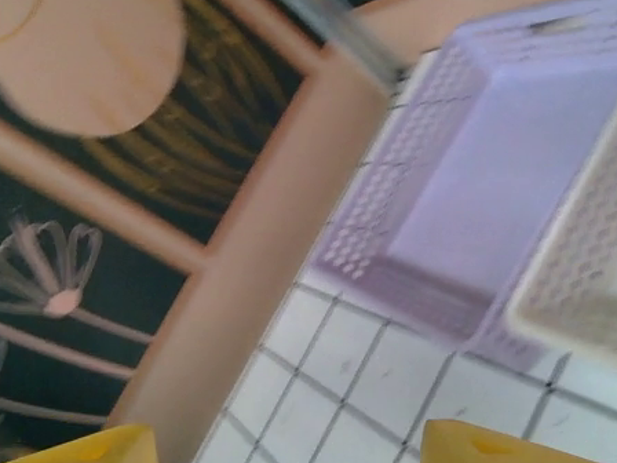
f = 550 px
The range from the camera to the point at 272,385 is 0.684 m.
The depth of the point at 256,345 is 0.766 m.
The depth of the point at 102,13 is 0.681 m.
Between the point at 219,301 and the point at 17,47, the one closer to the camera is the point at 17,47.
The depth at the point at 448,280 is 0.558 m.
